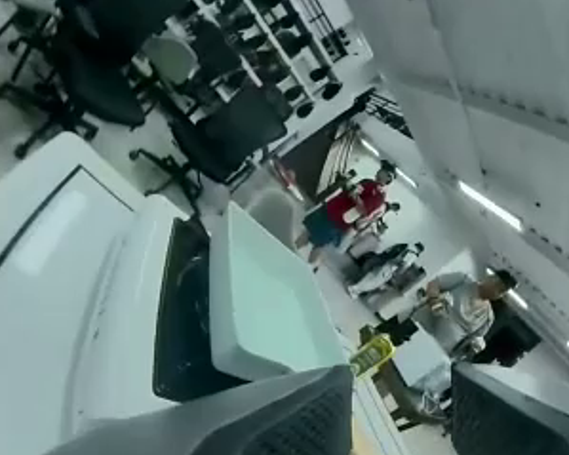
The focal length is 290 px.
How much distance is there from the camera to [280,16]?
2947 mm

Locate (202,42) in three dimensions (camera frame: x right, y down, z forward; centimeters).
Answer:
(-91.2, -177.1, 271.3)

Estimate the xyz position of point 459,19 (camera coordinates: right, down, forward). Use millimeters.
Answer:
(1497, -2063, 2046)

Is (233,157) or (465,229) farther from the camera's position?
(465,229)

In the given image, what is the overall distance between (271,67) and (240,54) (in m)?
0.43

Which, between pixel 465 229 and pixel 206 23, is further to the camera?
pixel 465 229

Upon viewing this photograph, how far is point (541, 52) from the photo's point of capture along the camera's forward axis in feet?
4.59

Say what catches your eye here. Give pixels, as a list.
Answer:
- pan (261, 305)

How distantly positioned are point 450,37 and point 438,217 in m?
2.60

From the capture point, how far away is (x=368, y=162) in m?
4.38

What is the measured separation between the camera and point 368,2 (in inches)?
123.20

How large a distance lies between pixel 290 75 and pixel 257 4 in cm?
86.7

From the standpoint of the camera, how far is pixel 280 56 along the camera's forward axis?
3.14m

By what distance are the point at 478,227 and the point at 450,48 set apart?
8.940 feet

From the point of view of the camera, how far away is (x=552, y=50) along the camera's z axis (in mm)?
1287

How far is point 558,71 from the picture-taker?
4.434ft

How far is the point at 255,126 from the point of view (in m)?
2.50
